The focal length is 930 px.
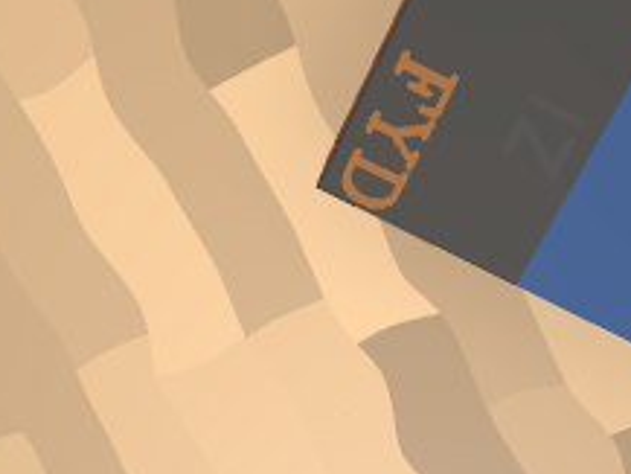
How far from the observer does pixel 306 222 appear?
29.9cm

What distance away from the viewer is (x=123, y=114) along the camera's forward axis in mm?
296

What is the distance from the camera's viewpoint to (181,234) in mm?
302

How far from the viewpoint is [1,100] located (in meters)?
0.297

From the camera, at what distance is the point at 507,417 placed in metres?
0.307

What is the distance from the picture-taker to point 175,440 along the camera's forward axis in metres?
0.313

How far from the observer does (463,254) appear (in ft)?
0.696

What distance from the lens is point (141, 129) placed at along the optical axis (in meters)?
0.297

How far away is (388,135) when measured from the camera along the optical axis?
209mm
